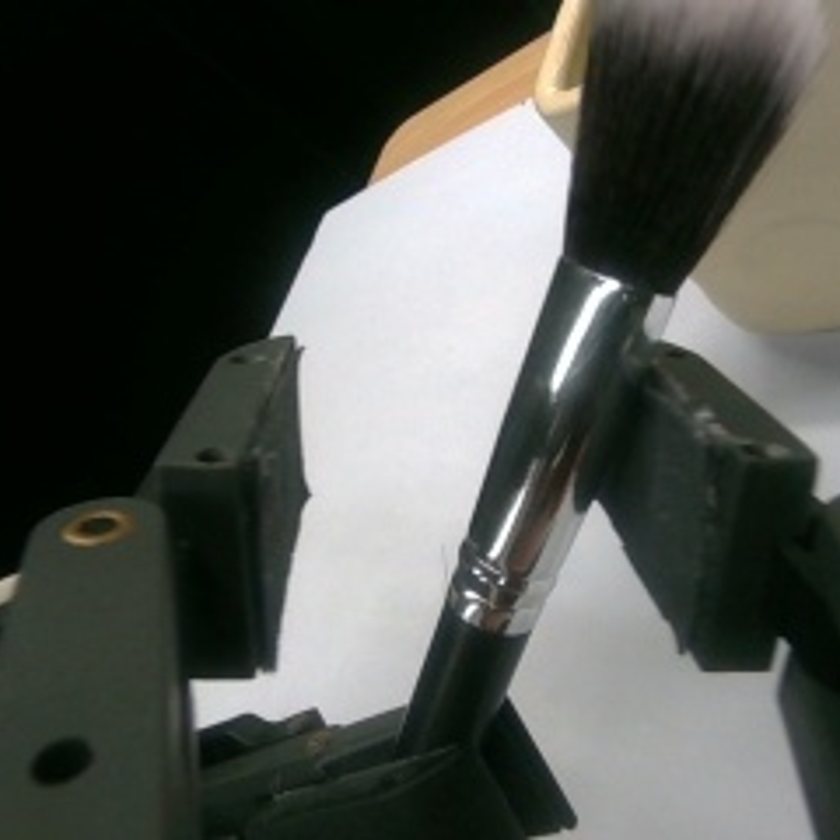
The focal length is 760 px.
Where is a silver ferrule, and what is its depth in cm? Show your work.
Pixel: (540, 481)
Endpoints: (489, 627), (615, 282)
Size in pixels = √((615 - 489)² + (627 - 282)²) = 367 px
True size ≈ 4.2 cm
Depth = focal length × true size / size in pixels = 760 × 4.2 / 367 = 8.7 cm
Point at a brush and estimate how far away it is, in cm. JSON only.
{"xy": [701, 68], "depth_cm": 6.2}
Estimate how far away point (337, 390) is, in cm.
42.5
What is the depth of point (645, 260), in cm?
7.5
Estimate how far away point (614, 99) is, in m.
0.067
